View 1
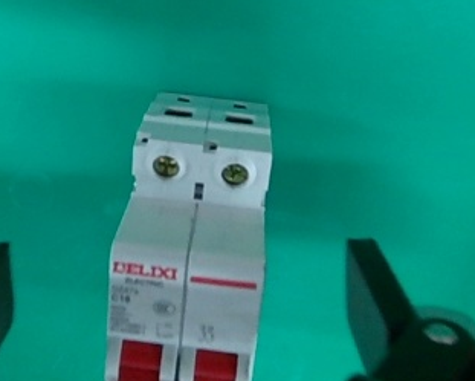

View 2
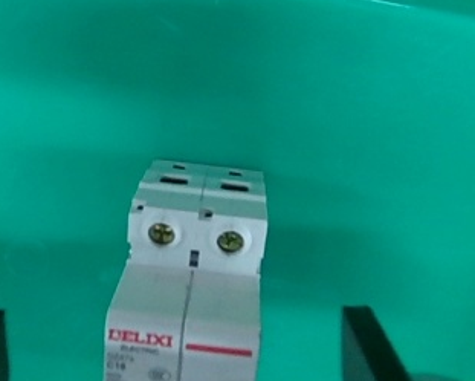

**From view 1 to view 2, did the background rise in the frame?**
no

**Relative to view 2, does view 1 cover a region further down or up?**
down

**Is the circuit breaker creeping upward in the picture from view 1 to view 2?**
no

